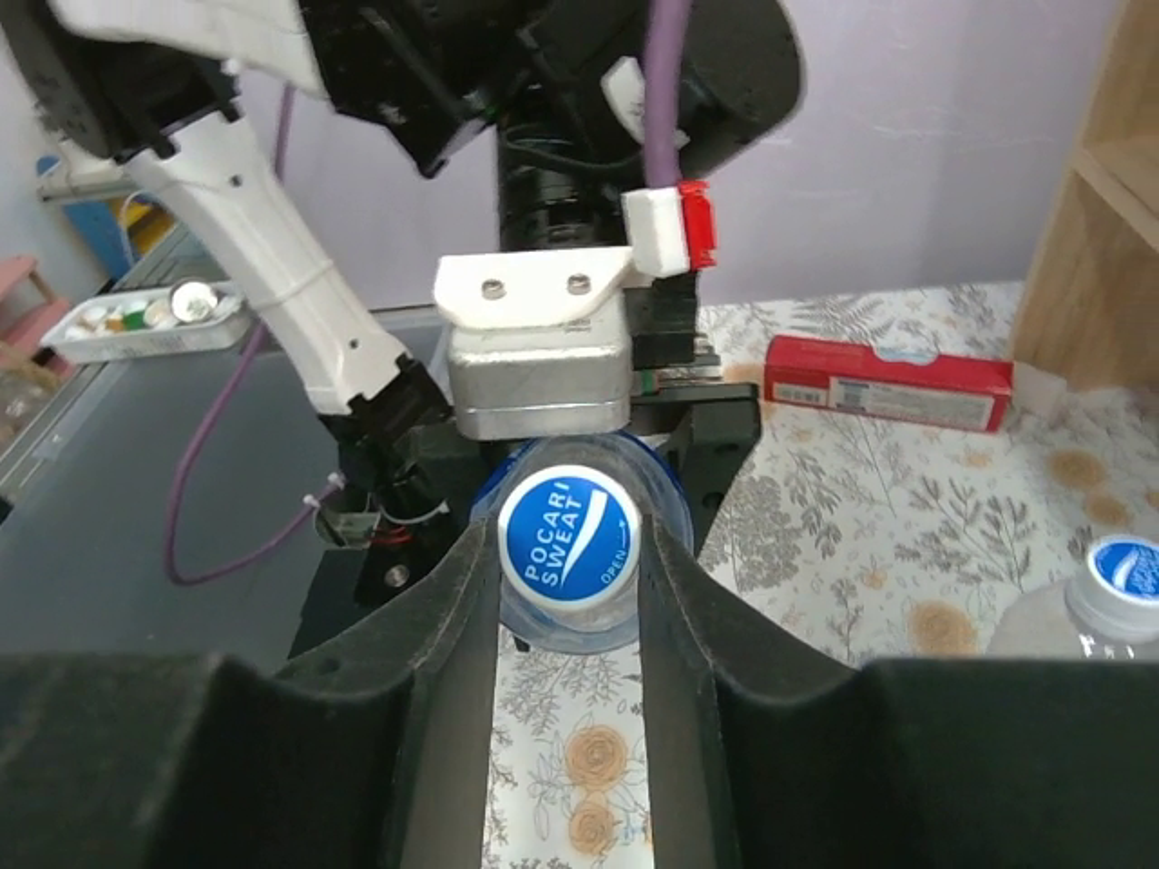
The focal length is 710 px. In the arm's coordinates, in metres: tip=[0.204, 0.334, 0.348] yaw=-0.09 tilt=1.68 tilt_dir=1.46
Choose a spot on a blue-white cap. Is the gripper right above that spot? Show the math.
Blue-white cap: at (569, 520)
Where the gripper would land: (573, 533)
Offset right in the picture ≈ 0.002 m
Offset up in the picture ≈ -0.007 m
Picture right, in the arm's axes = (cos(yaw), sin(yaw)) = (cos(-0.09), sin(-0.09)) = (0.996, -0.090)
Picture up, in the arm's axes = (-sin(yaw), cos(yaw)) = (0.090, 0.996)
Move = offset right × picture right + offset up × picture up = 0.002 × (0.996, -0.090) + (-0.007) × (0.090, 0.996) = (0.001, -0.007) m
New position = tip + move = (0.204, 0.334) + (0.001, -0.007) = (0.205, 0.327) m
Length of the move = √(0.001² + (-0.007)²) = 0.007 m
Lined up (within 0.02 m)? 0.007 < 0.02, so yes
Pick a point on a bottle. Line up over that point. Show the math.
Bottle: at (1100, 614)
Where the gripper would land: (573, 533)
Offset right in the picture ≈ 0.168 m
Offset up in the picture ≈ 0.045 m (as if seen from straight overhead; perspective puts the point's pixel below the landing spot)
Picture right, in the arm's axes = (cos(yaw), sin(yaw)) = (cos(-0.09), sin(-0.09)) = (0.996, -0.090)
Picture up, in the arm's axes = (-sin(yaw), cos(yaw)) = (0.090, 0.996)
Move = offset right × picture right + offset up × picture up = 0.168 × (0.996, -0.090) + 0.045 × (0.090, 0.996) = (0.171, 0.030) m
New position = tip + move = (0.204, 0.334) + (0.171, 0.030) = (0.375, 0.364) m
Length of the move = √(0.171² + 0.030²) = 0.174 m
Lined up to begin with (within 0.02 m)? 0.174 ≥ 0.02, so no
